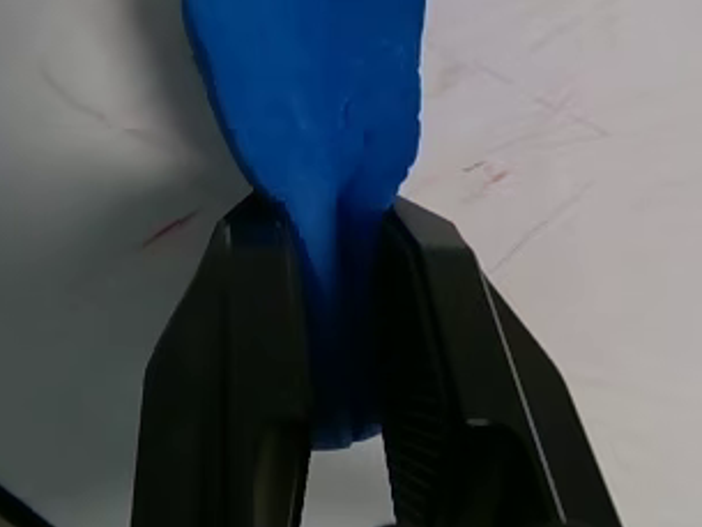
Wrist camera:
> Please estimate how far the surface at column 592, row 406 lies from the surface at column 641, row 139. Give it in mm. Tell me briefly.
Best guess: 53 millimeters.
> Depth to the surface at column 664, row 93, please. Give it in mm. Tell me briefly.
167 millimeters, roughly.
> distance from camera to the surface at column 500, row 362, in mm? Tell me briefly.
Estimated at 96 millimeters.
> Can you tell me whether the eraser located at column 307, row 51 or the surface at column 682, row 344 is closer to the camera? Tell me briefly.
The eraser located at column 307, row 51 is nearer the lens.
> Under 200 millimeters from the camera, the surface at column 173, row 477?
Yes
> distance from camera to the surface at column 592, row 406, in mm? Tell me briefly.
Its depth is about 182 millimeters.
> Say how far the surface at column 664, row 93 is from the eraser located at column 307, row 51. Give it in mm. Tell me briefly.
Close to 75 millimeters.
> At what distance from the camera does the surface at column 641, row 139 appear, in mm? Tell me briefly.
It's about 169 millimeters away.
